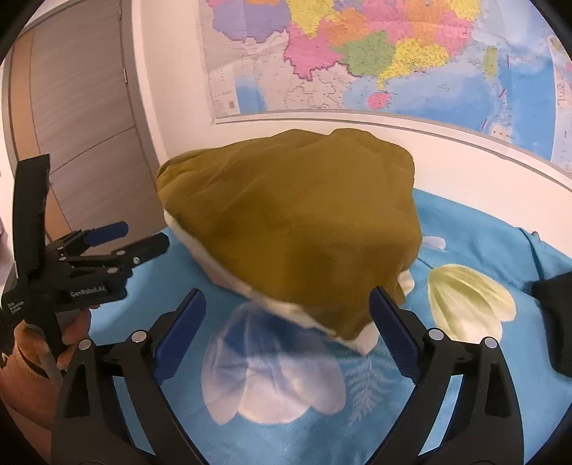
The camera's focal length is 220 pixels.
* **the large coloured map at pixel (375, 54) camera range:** 20.7 centimetres
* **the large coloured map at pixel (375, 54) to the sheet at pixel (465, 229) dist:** 26.2 centimetres
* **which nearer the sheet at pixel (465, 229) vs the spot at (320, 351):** The spot at (320, 351)
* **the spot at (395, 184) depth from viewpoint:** 19.0 centimetres
